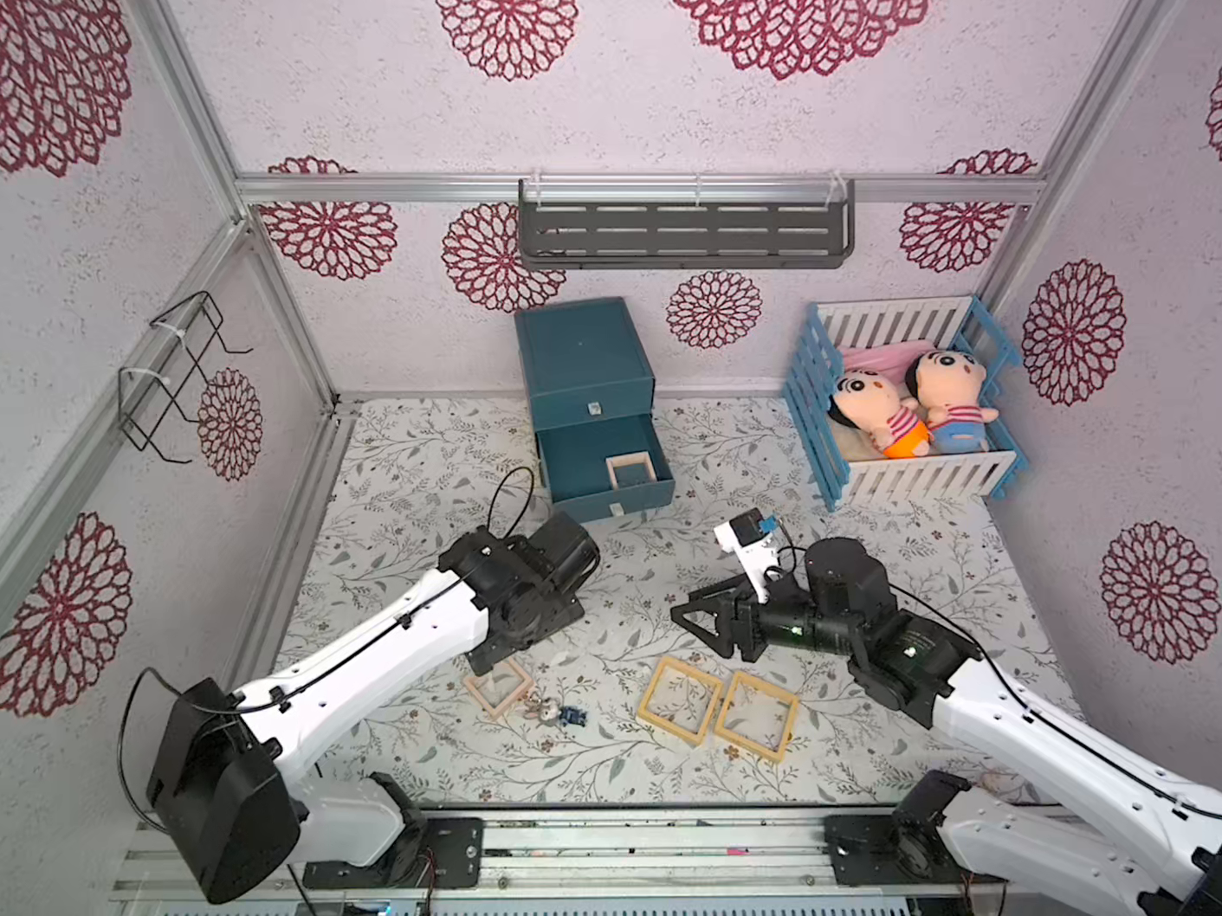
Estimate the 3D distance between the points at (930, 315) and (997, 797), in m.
0.779
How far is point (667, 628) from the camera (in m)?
0.942
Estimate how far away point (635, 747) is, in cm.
83.6
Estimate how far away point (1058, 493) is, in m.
0.968
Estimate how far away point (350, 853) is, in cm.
59.6
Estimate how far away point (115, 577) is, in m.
0.748
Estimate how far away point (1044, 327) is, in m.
0.995
